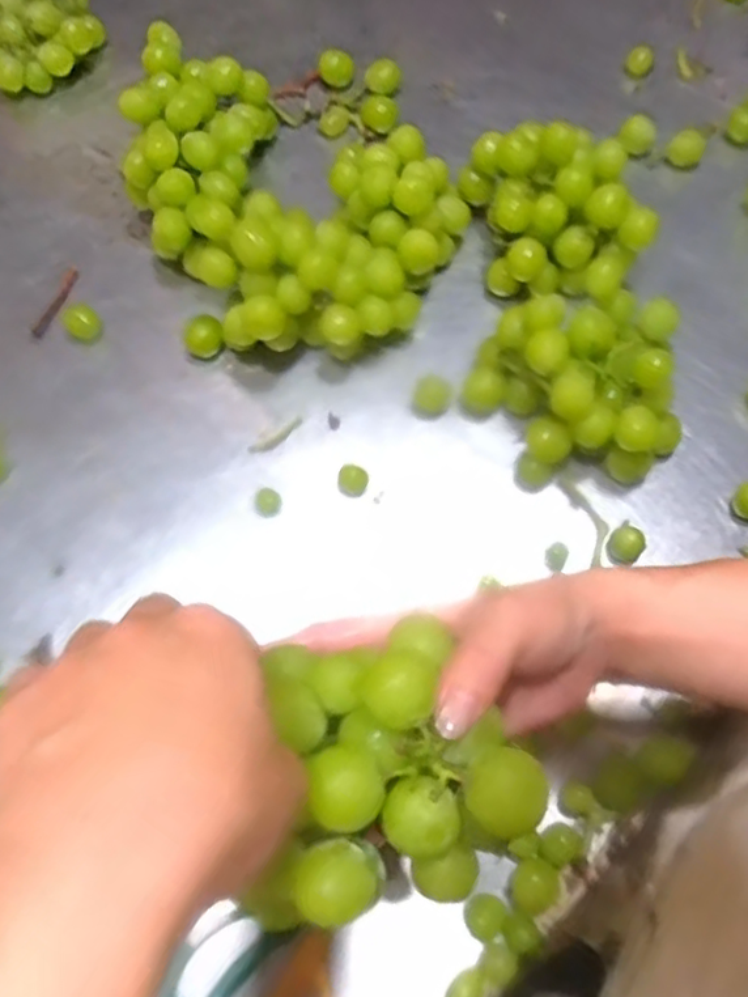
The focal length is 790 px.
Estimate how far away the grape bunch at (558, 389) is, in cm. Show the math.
Edges: (459, 391), (673, 391)
Physical size ≈ 13.6 cm
Size in pixels = 673 - 459 = 214 px
Distance from the camera = focal length * physical size / size in pixels = 790 * 13.6 / 214 = 50.2 cm
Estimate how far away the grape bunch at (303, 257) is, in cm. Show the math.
Edges: (127, 195), (460, 195)
Physical size ≈ 24.0 cm
Size in pixels = 460 - 127 = 333 px
Distance from the camera = focal length * physical size / size in pixels = 790 * 24.0 / 333 = 56.9 cm
